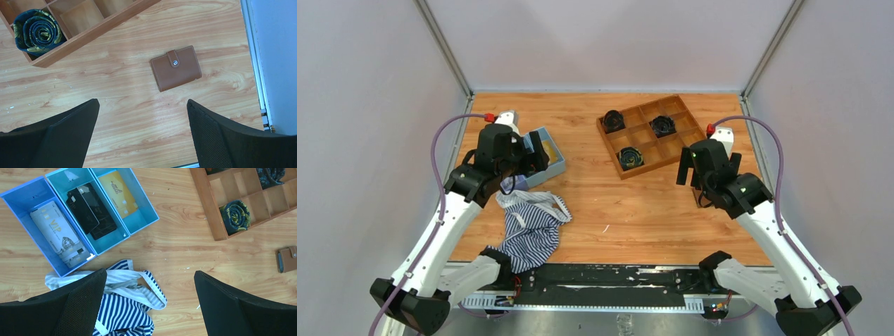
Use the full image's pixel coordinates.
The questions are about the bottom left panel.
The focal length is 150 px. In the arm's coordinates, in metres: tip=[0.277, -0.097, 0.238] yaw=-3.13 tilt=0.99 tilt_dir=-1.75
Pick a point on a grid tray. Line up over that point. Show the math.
Grid tray: pixel (204, 206)
Spot straight below the gripper: (128, 269)
Error right in the image ≈ 0.212 m
Error up in the image ≈ 0.180 m
Image right, in the arm's axes = (cos(yaw), sin(yaw)) = (cos(-3.13), sin(-3.13)) = (-1.000, -0.012)
Image up, in the arm's axes = (-sin(yaw), cos(yaw)) = (0.012, -1.000)
Move = error right · image right + error up · image up = 0.212 · (-1.000, -0.012) + 0.180 · (0.012, -1.000) = (-0.210, -0.183) m
Target = tip + move = (0.277, -0.097) + (-0.210, -0.183) = (0.067, -0.280) m
Distance to move = √((-0.210)² + (-0.183)²) = 0.279 m
Lined up to begin with (within 0.02 m)? 0.279 ≥ 0.02, so no
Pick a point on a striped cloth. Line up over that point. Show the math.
Striped cloth: pixel (122, 307)
Spot straight below the gripper: (128, 269)
Error right in the image ≈ -0.011 m
Error up in the image ≈ -0.078 m
Image right, in the arm's axes = (cos(yaw), sin(yaw)) = (cos(-3.13), sin(-3.13)) = (-1.000, -0.012)
Image up, in the arm's axes = (-sin(yaw), cos(yaw)) = (0.012, -1.000)
Move = error right · image right + error up · image up = -0.011 · (-1.000, -0.012) + (-0.078) · (0.012, -1.000) = (0.010, 0.078) m
Target = tip + move = (0.277, -0.097) + (0.010, 0.078) = (0.287, -0.019) m
Distance to move = √(0.010² + 0.078²) = 0.079 m
Lined up to begin with (within 0.02 m)? 0.079 ≥ 0.02, so no
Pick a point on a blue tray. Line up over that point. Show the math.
Blue tray: pixel (142, 215)
Spot straight below the gripper: (128, 269)
Error right in the image ≈ 0.034 m
Error up in the image ≈ 0.135 m
Image right, in the arm's axes = (cos(yaw), sin(yaw)) = (cos(-3.13), sin(-3.13)) = (-1.000, -0.012)
Image up, in the arm's axes = (-sin(yaw), cos(yaw)) = (0.012, -1.000)
Move = error right · image right + error up · image up = 0.034 · (-1.000, -0.012) + 0.135 · (0.012, -1.000) = (-0.032, -0.135) m
Target = tip + move = (0.277, -0.097) + (-0.032, -0.135) = (0.245, -0.232) m
Distance to move = √((-0.032)² + (-0.135)²) = 0.139 m
Lined up to begin with (within 0.02 m)? 0.139 ≥ 0.02, so no
